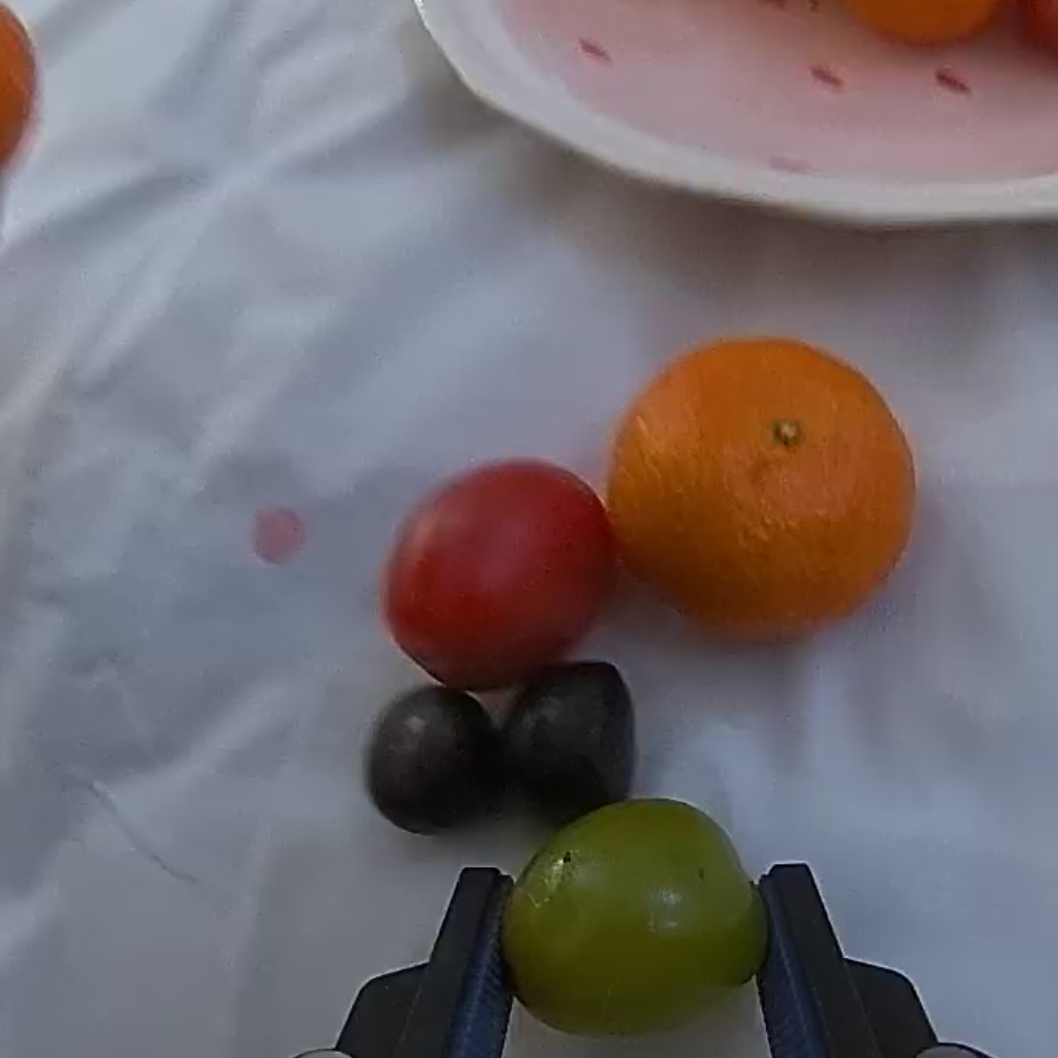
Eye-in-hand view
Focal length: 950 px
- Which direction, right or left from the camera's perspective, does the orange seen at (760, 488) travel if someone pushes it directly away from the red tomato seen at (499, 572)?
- Right.
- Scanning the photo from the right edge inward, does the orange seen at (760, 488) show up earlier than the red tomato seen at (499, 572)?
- Yes.
